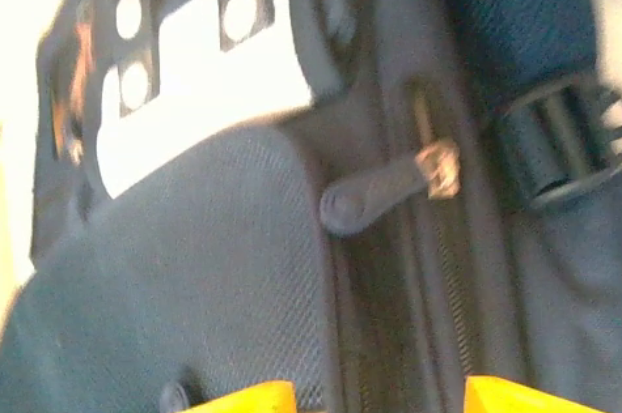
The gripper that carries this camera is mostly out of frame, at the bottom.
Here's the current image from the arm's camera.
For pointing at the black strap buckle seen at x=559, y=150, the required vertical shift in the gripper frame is up.
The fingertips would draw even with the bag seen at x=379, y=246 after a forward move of 2.0 in.
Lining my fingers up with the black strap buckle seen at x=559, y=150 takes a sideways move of 2.1 in to the right.
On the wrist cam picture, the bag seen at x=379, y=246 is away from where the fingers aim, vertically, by 0.2 in up.
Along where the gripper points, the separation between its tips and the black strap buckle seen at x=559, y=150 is 3.1 in.
